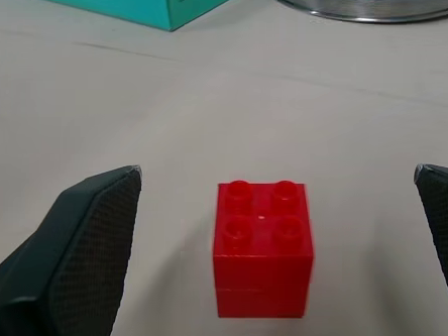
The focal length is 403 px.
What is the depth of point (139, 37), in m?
0.301
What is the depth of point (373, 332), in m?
0.119
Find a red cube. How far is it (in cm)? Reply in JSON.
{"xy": [264, 247], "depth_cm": 11.1}
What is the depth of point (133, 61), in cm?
27.3
